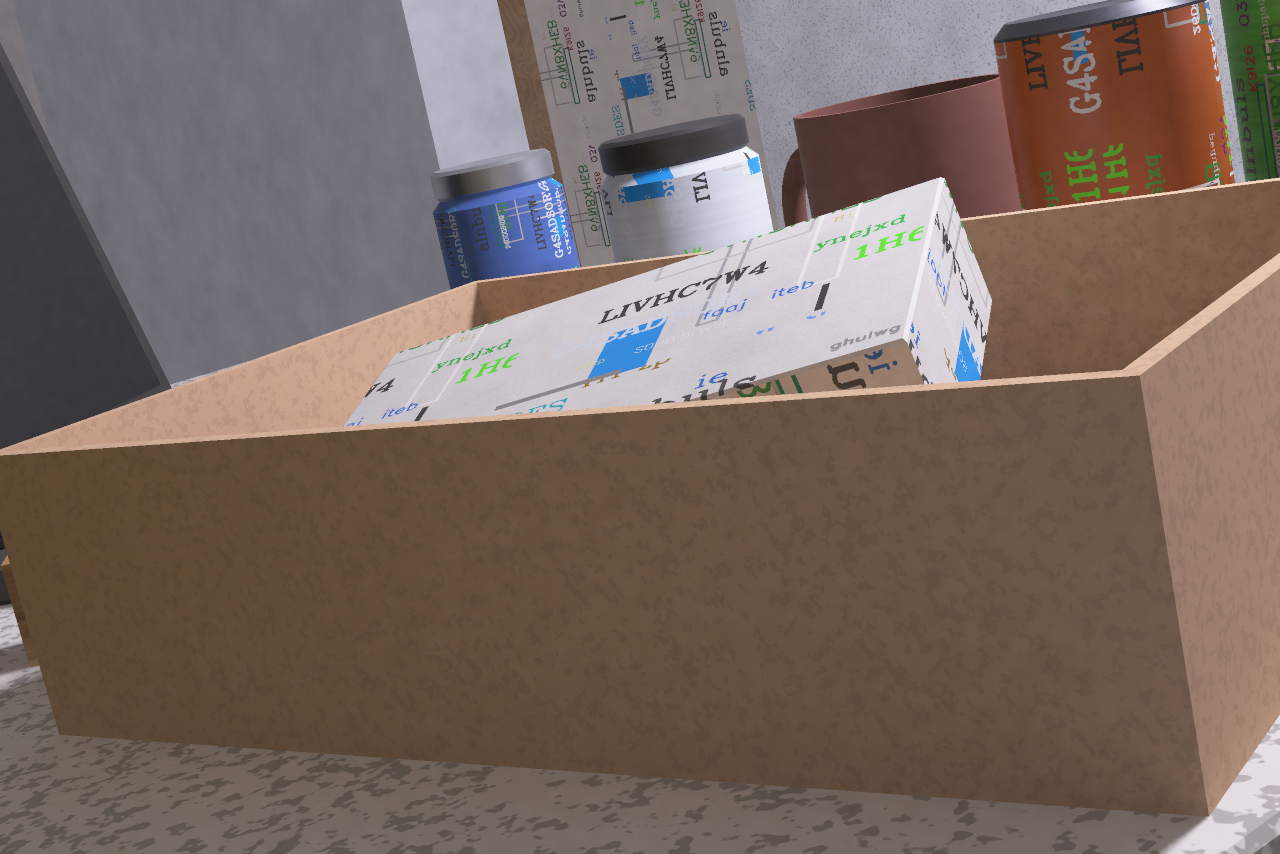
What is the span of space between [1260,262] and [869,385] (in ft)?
0.467

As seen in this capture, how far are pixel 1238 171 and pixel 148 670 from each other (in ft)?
2.753

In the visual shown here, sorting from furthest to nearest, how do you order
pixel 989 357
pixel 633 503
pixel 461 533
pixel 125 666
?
1. pixel 989 357
2. pixel 125 666
3. pixel 461 533
4. pixel 633 503

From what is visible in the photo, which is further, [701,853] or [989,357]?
[989,357]

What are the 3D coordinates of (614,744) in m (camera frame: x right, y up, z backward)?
(-0.005, -0.064, -0.374)

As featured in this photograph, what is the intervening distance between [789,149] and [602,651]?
1070 millimetres

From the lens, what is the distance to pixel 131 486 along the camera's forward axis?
43.6 cm

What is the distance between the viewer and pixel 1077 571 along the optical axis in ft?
1.004

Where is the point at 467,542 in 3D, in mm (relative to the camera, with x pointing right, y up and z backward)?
(-35, -24, -381)

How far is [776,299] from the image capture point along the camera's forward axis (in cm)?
42.8

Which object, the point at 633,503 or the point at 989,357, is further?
the point at 989,357

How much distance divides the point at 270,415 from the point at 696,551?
0.741ft

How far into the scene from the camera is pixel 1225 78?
1.099 meters

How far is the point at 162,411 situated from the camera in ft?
1.665

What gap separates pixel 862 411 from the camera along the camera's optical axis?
12.60 inches

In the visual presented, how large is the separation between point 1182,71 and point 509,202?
0.439 meters

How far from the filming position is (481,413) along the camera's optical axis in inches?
17.52

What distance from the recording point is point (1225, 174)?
57.3 centimetres

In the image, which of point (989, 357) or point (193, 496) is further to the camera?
point (989, 357)

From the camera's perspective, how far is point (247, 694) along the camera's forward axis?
43.4cm

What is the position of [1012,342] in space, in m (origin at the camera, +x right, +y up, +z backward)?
(0.103, 0.023, -0.516)

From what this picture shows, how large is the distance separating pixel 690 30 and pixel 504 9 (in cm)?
64.3

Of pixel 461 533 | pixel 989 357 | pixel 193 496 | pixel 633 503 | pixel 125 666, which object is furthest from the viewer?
pixel 989 357
